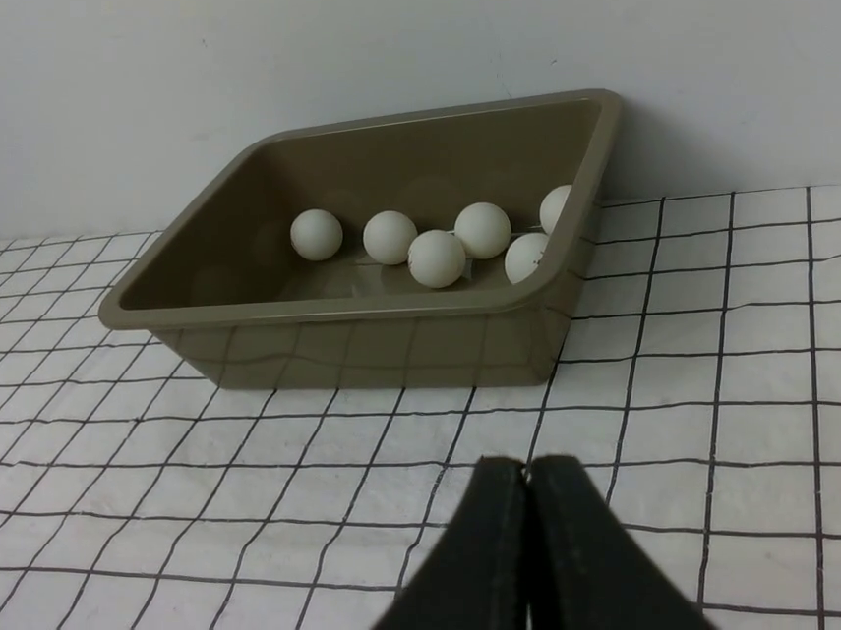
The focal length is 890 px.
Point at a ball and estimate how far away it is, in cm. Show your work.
Position in the image: (481, 228)
Endpoints: (462, 243), (506, 215)
Span in pixels = sqrt((506 - 462)**2 + (243 - 215)**2) = 52 px
Actual span ~ 3.6 cm
Depth = focal length * actual span / span in pixels = 890 * 3.6 / 52 = 61.6 cm
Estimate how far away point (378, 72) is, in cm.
64.4
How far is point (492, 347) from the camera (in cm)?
48.9
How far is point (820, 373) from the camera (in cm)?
46.4
